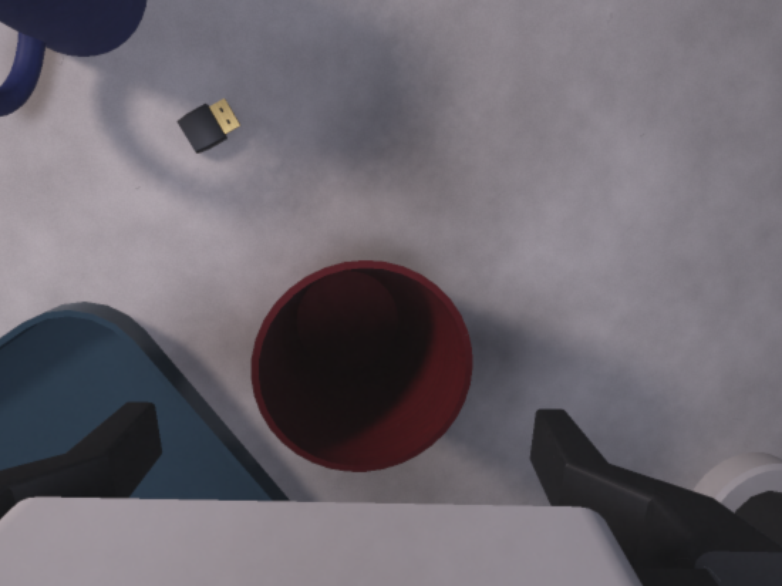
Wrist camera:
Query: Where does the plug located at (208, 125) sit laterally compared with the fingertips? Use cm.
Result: left: 7.9 centimeters
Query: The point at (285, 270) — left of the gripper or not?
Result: yes
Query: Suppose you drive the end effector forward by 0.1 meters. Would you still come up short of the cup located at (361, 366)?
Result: yes
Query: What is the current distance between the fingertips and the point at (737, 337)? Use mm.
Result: approximately 323 millimeters
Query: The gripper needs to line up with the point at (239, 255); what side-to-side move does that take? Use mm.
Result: left: 71 millimeters
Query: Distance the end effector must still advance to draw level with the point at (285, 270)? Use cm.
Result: approximately 16.9 centimeters
